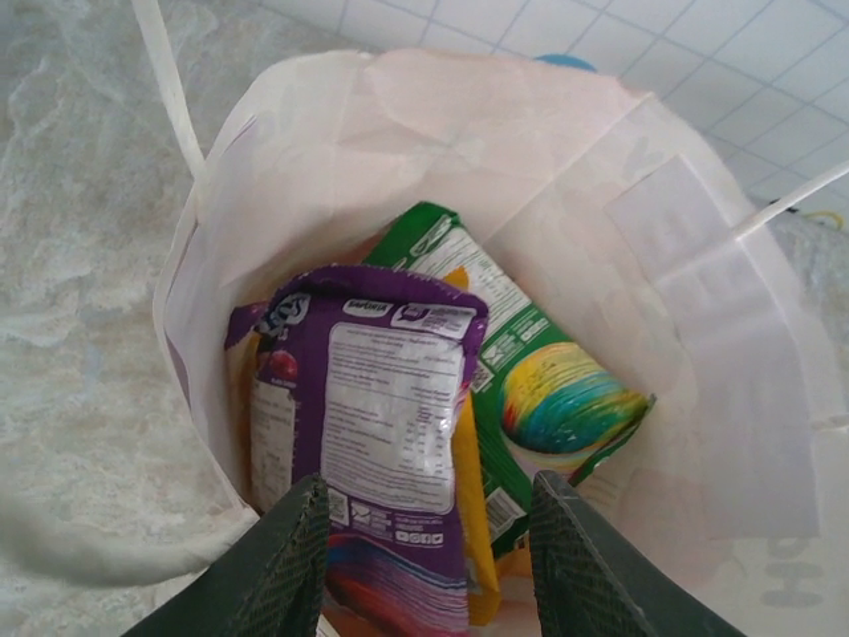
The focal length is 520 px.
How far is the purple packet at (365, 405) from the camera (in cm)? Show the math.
Physical span ~ 13.3 cm
Edge pixels: (353, 610), (374, 267)
Apparent span = sqrt((374 - 353)**2 + (610 - 267)**2) = 344 px
Distance = focal length * physical span / apparent span = 520 * 13.3 / 344 = 20.1 cm
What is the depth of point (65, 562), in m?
0.287
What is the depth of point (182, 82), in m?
0.414
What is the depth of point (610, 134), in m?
0.203
